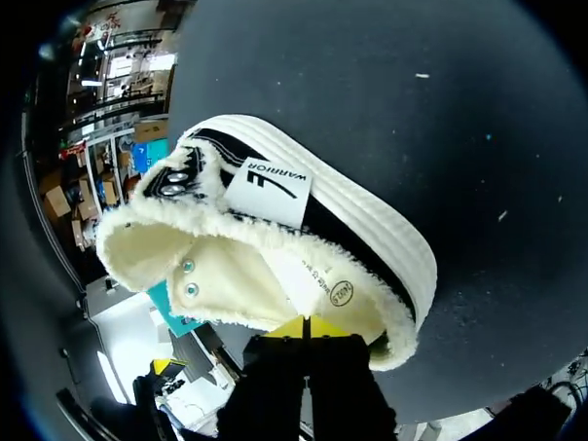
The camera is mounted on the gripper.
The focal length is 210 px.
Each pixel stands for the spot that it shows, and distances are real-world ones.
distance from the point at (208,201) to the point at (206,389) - 3.214 meters
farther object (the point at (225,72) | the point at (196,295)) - The point at (225,72)
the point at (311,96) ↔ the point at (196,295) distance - 0.149 meters
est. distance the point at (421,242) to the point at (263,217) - 0.073 meters
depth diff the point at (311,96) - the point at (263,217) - 0.034 meters
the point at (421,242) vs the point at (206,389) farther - The point at (206,389)
